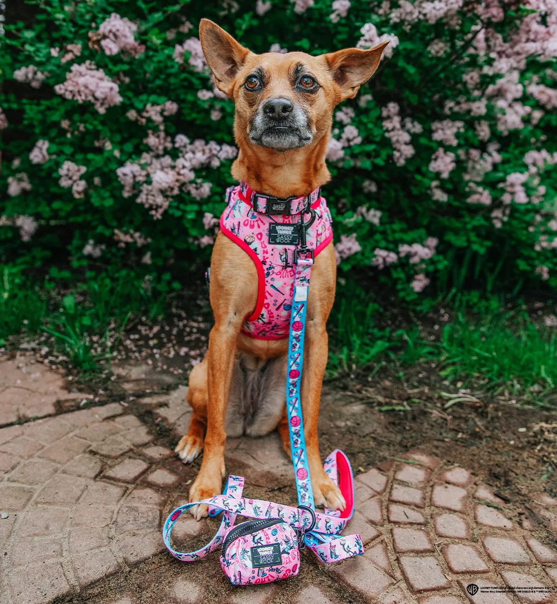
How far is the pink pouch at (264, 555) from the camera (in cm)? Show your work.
Edges: (220, 557), (300, 557)
True size: about 9.4 cm
Size in the image = 300 - 220 = 80 px
Focal length: about 590 px
Depth = focal length * true size / size in the image = 590 * 9.4 / 80 = 69.3 cm
